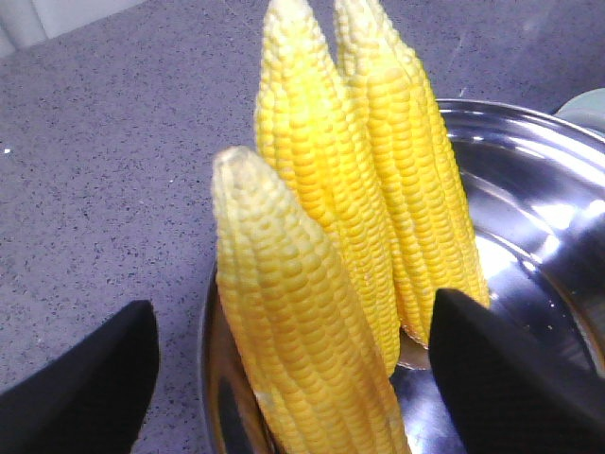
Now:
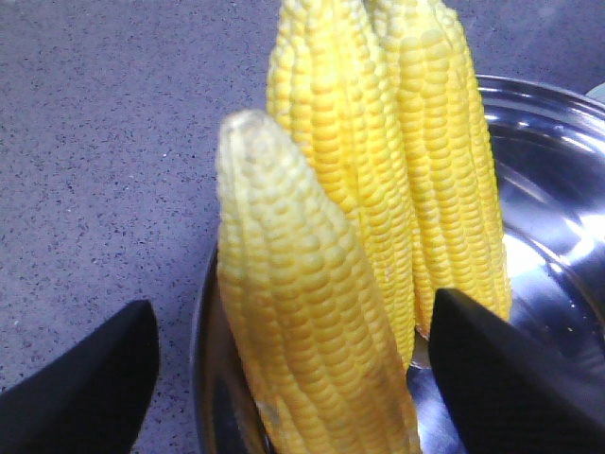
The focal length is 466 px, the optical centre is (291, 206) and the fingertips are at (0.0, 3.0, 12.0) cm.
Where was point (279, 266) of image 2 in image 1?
[265, 271]
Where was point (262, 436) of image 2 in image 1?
[262, 426]
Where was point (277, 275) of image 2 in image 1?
[263, 279]
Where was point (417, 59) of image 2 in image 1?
[382, 92]
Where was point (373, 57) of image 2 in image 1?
[340, 96]
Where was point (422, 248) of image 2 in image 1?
[401, 255]
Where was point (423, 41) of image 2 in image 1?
[386, 77]
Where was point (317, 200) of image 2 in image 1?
[295, 217]
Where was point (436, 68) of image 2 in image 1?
[399, 99]
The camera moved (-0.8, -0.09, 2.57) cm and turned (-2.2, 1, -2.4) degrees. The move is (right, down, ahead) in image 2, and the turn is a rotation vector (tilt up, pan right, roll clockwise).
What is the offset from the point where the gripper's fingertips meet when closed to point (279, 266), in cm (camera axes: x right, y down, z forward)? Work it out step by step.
Match in image 1: (265, 271)
Lens distortion: small
Without the rotation = (265, 271) rotated by (2.2, -1, 2.4) degrees = (255, 252)
Disparity in x = 255 - 279 = -24 px
Pixels from centre = 255 - 291 = -36 px
Depth = (focal length * move right - pixels from centre * move ahead) / disparity = (466 * (-0.8) - (-36) * 2.57) / (-24) = (-372.8 - (-92.52)) / (-24) = -280.28 / (-24) = 11.7 cm
Right of the camera = (x - centre x) * depth / focal length = (279 - 291) * 11.7 / 466 = -0.3 cm
Down from the camera = (y - centre y) * depth / focal length = (266 - 206) * 11.7 / 466 = 1.5 cm
From the fingertips = (right, down, depth) - fingertips = (-0.3, 1.5, 11.7) - (0.0, 3.0, 12.0) = (-0.3, -1.5, -0.3) cm
If I closed now, would that point be between the fingertips? maybe
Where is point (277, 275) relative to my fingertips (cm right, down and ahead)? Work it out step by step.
Match in image 1: (263, 279)
Lens distortion: small
Without the rotation = (263, 279) rotated by (2.2, -1, 2.4) degrees = (252, 259)
Disparity in x = 252 - 277 = -25 px
Pixels from centre = 252 - 291 = -39 px
Depth = (focal length * move right - pixels from centre * move ahead) / disparity = (466 * (-0.8) - (-39) * 2.57) / (-25) = (-372.8 - (-100.23)) / (-25) = -272.57 / (-25) = 10.9 cm
Right of the camera = (x - centre x) * depth / focal length = (277 - 291) * 10.9 / 466 = -0.3 cm
Down from the camera = (y - centre y) * depth / focal length = (275 - 206) * 10.9 / 466 = 1.6 cm
From the fingertips = (right, down, depth) - fingertips = (-0.3, 1.6, 10.9) - (0.0, 3.0, 12.0) = (-0.3, -1.4, -1.1) cm
If I closed now, would that point be between the fingertips? maybe
